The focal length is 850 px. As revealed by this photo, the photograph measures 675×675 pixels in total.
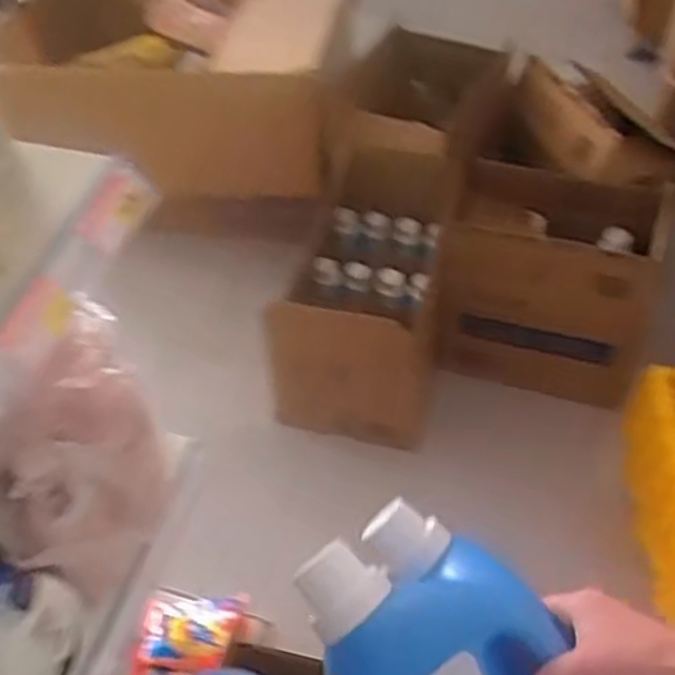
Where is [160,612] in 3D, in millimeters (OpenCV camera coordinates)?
(-289, 451, 1404)

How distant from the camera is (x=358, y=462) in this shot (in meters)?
1.995

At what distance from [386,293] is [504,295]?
0.263 meters

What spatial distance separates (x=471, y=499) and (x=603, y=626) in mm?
1473

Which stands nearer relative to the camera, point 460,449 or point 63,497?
point 63,497

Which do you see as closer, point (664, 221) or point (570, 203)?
point (664, 221)

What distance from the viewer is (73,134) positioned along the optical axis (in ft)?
6.391

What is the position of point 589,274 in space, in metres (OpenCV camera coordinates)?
(0.473, -0.119, 1.605)

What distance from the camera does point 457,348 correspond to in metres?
1.839

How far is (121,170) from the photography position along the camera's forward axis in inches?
27.99

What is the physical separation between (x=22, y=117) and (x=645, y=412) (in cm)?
143.4

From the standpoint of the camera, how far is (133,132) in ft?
6.445

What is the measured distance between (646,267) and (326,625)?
4.031 ft

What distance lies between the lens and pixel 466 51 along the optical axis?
2143 millimetres

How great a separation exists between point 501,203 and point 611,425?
53.7 centimetres

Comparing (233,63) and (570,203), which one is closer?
(570,203)

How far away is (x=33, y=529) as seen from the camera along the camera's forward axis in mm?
774

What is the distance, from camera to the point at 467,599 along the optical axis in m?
0.553

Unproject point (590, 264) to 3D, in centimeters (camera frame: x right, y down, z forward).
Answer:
(46.9, -13.5, 158.2)

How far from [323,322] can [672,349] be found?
0.950m

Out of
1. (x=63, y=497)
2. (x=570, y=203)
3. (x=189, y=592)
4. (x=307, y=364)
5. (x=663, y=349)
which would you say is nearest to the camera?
(x=63, y=497)

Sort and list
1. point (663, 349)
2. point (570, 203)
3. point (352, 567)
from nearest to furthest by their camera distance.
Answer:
point (352, 567) → point (570, 203) → point (663, 349)

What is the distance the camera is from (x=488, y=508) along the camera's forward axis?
1.963 meters
